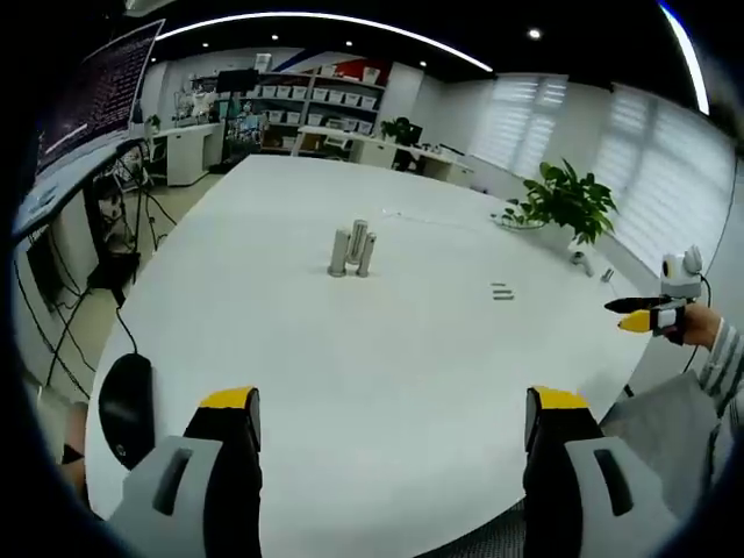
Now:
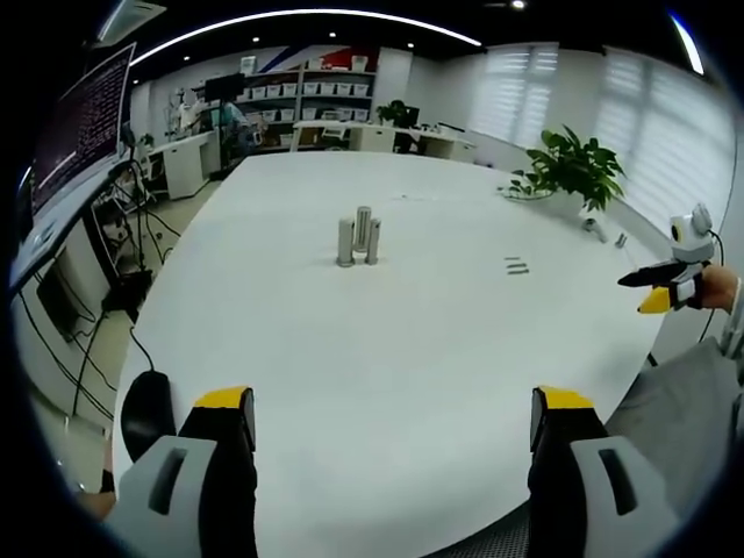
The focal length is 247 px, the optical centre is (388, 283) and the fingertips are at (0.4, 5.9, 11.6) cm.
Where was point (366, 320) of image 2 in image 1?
[354, 330]
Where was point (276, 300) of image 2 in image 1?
[268, 301]
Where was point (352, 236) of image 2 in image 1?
[346, 247]
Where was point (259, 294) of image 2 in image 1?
[252, 293]
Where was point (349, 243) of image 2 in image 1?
[343, 254]
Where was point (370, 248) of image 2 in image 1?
[362, 261]
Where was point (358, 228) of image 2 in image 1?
[353, 240]
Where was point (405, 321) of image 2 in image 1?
[391, 335]
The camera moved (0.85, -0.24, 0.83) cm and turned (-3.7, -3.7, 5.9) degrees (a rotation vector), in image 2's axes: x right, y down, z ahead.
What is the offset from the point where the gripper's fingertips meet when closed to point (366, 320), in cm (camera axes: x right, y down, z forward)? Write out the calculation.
In image 1: (354, 330)
Lens distortion: small
Corrected for the turn = (354, 330) rotated by (3.7, 3.7, -5.9) degrees = (374, 316)
Shift in x = 374 - 366 = 8 px, too small to triangulate
Depth ≈ 26.0 cm
Right of the camera = (x - centre x) × depth / focal length = (366 - 388) × 26.0 / 247 = -2.3 cm
Down from the camera = (y - centre y) × depth / focal length = (320 - 283) × 26.0 / 247 = 3.9 cm
From the fingertips = (right, down, depth) - fingertips = (-2.3, 3.9, 26.0) - (0.4, 5.9, 11.6) = (-2.7, -2.0, 14.4) cm
Between the fingers? no
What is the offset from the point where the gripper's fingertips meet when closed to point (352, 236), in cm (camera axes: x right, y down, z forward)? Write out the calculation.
In image 1: (346, 247)
Lens distortion: small
Corrected for the turn = (346, 247) rotated by (3.7, 3.7, -5.9) degrees = (358, 235)
Shift in x = 358 - 352 = 6 px, too small to triangulate
Depth ≈ 30.5 cm
Right of the camera ≈ -4.6 cm
Down from the camera ≈ -6.0 cm
From the fingertips = (right, down, depth) - fingertips = (-4.6, -6.0, 30.5) - (0.4, 5.9, 11.6) = (-5.0, -11.9, 18.9) cm
Between the fingers? no
